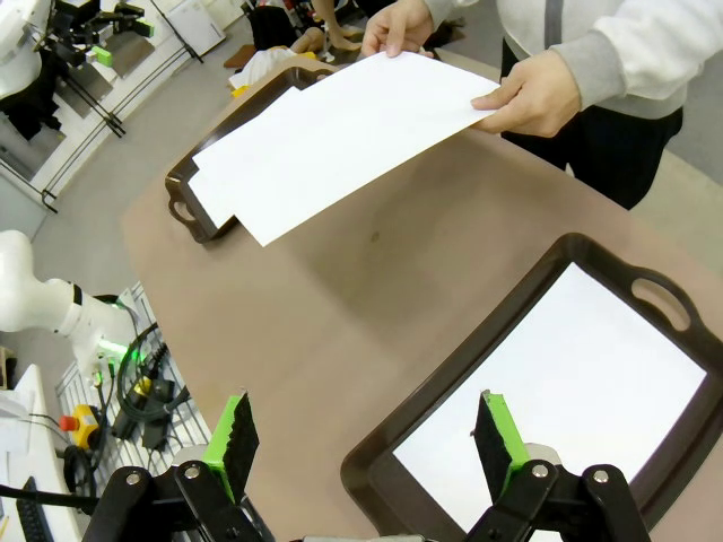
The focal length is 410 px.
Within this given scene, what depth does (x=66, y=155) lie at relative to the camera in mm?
3199

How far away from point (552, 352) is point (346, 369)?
24.3 centimetres

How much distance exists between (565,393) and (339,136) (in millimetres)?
349

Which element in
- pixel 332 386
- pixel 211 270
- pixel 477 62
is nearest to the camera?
pixel 332 386

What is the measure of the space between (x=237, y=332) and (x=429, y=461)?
33.0 cm

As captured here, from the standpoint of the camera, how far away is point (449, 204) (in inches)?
21.28

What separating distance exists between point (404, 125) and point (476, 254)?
0.655 ft

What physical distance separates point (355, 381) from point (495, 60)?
6.634 ft

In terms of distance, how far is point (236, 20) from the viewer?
136.38 inches

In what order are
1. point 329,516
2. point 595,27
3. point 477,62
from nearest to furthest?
point 595,27 → point 329,516 → point 477,62

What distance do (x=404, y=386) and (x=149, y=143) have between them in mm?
3249

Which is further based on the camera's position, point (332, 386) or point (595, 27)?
point (332, 386)

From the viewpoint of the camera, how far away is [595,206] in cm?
46.0

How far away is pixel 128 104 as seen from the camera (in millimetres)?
3353

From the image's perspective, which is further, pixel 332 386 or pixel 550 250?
pixel 332 386

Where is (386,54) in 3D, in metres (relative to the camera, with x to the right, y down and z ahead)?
(0.029, -0.283, 0.454)

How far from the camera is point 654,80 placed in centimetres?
30.6

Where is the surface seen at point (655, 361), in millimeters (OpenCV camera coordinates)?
(312, 86, 351)

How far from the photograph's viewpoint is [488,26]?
6.631 feet

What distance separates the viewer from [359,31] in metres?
2.378

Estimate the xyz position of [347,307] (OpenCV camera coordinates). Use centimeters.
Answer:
(-2.1, 3.4, 52.8)

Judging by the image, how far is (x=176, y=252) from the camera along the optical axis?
28.08 inches

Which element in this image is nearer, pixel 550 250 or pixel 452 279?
pixel 550 250
